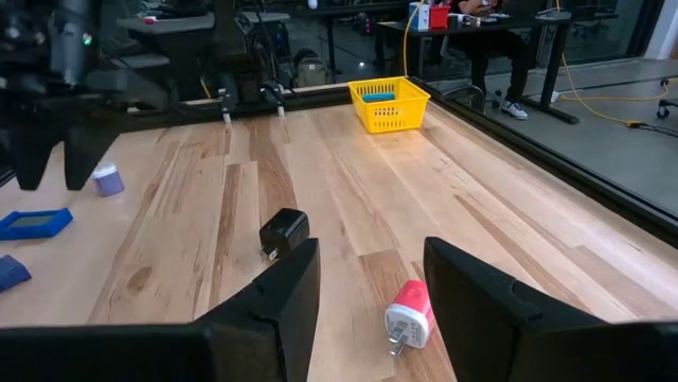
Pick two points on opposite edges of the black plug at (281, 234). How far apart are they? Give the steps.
True size ≈ 5.6 cm
Endpoints: (261, 254), (304, 213)
Size in pixels = sqrt((304 - 261)^2 + (254 - 213)^2) = 59 px
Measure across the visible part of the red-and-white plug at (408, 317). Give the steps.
True size ≈ 3.9 cm
Endpoints: (402, 288), (415, 347)
Size in pixels = sqrt((415 - 402)^2 + (347 - 288)^2) = 60 px
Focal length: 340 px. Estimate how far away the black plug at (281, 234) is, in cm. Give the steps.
Distance = focal length * true size / size in pixels = 340 * 5.6 / 59 = 32.3 cm
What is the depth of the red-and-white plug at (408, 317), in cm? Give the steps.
Distance = focal length * true size / size in pixels = 340 * 3.9 / 60 = 22.1 cm
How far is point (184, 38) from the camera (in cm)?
111.7
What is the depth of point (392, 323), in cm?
22.8
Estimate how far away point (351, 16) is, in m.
3.817
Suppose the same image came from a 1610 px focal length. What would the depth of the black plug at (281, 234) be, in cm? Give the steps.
Distance = focal length * true size / size in pixels = 1610 * 5.6 / 59 = 152.8 cm
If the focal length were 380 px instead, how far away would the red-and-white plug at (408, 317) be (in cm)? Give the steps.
Distance = focal length * true size / size in pixels = 380 * 3.9 / 60 = 24.7 cm
